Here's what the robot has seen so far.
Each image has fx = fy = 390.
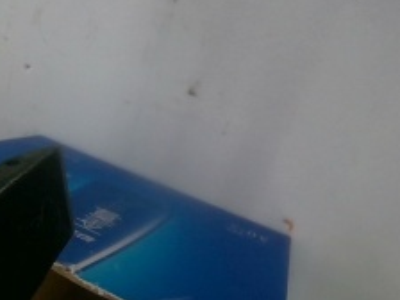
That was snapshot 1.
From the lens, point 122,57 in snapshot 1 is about 33.1 centimeters away.
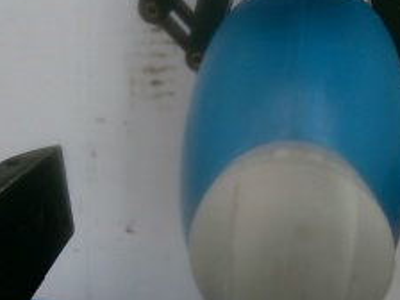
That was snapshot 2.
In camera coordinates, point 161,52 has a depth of 33.1 centimeters.
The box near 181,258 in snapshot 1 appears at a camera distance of 23.7 centimeters.
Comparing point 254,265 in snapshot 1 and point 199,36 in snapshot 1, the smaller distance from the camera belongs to point 254,265 in snapshot 1.
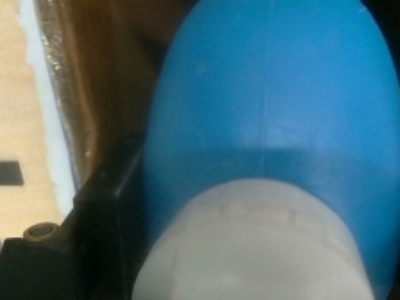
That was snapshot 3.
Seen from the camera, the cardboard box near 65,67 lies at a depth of 8.6 centimeters.
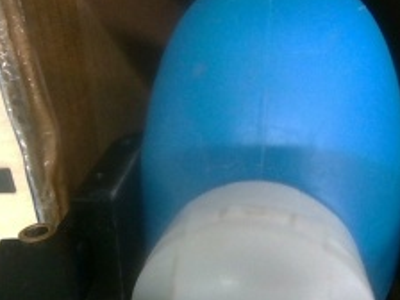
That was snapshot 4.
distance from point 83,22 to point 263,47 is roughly 5.0 centimeters
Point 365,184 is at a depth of 7.0 centimeters.
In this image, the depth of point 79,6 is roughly 9.6 centimeters.
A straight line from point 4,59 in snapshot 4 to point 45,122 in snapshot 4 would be 1.5 centimeters long.
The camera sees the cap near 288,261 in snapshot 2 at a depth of 4.5 centimeters.
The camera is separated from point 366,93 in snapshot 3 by 7.3 centimeters.
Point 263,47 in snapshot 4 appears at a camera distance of 7.2 centimeters.
